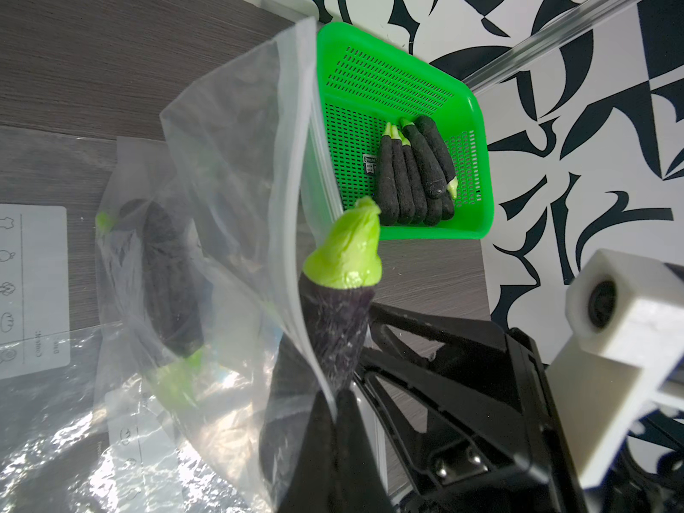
### What depth does the camera see pixel (x=480, y=57) at? Tell me briefly.
Looks like 636 mm.

### Along the viewing direction, how far away is pixel (x=488, y=34)? Tell me briefly.
Estimated at 571 mm.

### How far off is pixel (x=401, y=457) from whoever took this picture? Answer in a sentence.
That's 151 mm.

